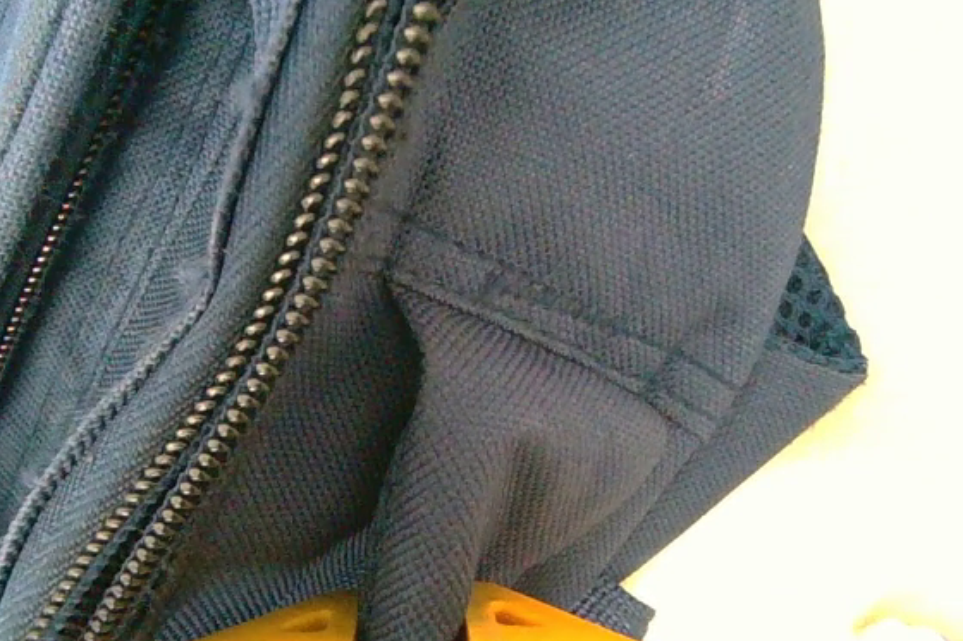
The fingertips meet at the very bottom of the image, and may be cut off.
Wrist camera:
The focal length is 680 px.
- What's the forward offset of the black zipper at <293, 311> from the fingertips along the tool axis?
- 0.9 cm.
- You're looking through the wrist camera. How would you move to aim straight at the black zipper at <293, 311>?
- Left by 1.5 cm, then up by 4.2 cm.
